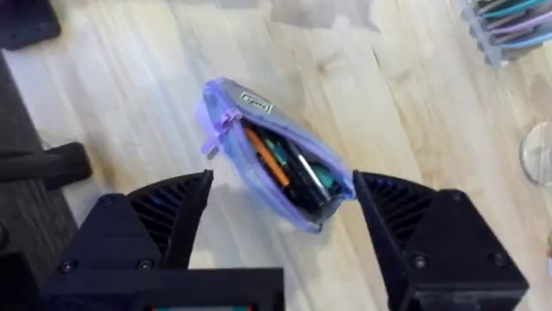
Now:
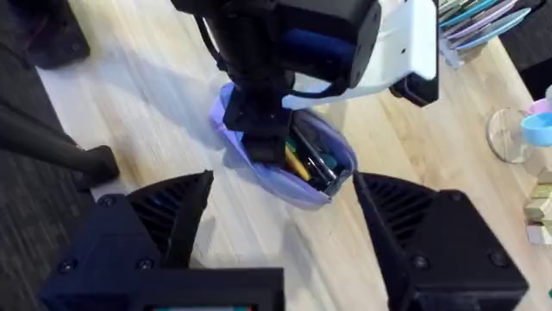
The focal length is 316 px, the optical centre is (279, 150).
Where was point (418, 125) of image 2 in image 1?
[439, 136]
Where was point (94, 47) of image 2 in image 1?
[65, 27]
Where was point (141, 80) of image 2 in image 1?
[118, 68]
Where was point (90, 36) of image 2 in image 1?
[61, 13]
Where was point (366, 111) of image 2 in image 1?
[378, 115]
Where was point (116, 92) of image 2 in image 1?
[89, 80]
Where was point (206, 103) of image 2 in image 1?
[191, 98]
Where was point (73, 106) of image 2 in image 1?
[42, 95]
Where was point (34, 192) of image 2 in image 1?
hidden
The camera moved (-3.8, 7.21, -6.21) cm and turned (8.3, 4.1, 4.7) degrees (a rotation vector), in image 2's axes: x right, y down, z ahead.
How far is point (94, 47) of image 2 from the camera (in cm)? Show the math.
In image 1: (65, 27)
Lens distortion: small
Without the rotation = (65, 27) rotated by (-8.3, -4.1, -4.7) degrees = (32, 91)
Shift in x = 32 - 94 = -62 px
Pixels from centre = 32 - 279 = -247 px
Depth = (focal length * move right - pixels from centre * move ahead) / shift = (316 * (-3.8) - (-247) * (-6.21)) / (-62) = (-1200.8 - 1533.87) / (-62) = -2734.67 / (-62) = 44.1 cm
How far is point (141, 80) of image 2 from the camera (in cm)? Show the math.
In image 1: (118, 68)
Lens distortion: small
Without the rotation = (118, 68) rotated by (-8.3, -4.1, -4.7) degrees = (88, 128)
Shift in x = 88 - 141 = -53 px
Pixels from centre = 88 - 279 = -191 px
Depth = (focal length * move right - pixels from centre * move ahead) / shift = (316 * (-3.8) - (-191) * (-6.21)) / (-53) = (-1200.8 - 1186.11) / (-53) = -2386.91 / (-53) = 45.0 cm
